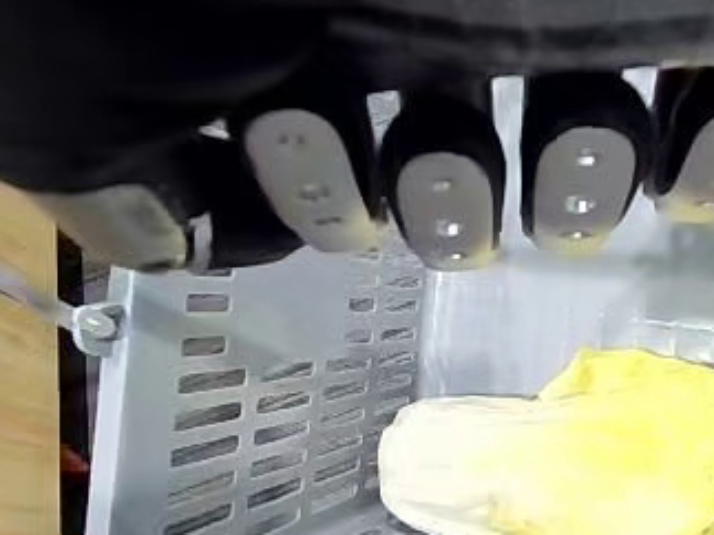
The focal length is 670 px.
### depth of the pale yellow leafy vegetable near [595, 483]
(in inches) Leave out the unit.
11.8

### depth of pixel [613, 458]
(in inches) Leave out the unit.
11.9

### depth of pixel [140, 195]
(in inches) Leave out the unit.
3.3

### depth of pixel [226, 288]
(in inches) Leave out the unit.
11.3

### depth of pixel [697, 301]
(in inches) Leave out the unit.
12.5

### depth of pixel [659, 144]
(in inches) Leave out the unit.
3.2

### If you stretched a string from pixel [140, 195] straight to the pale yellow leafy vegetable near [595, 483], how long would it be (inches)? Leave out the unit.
11.0

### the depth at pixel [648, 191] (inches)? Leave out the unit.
3.6

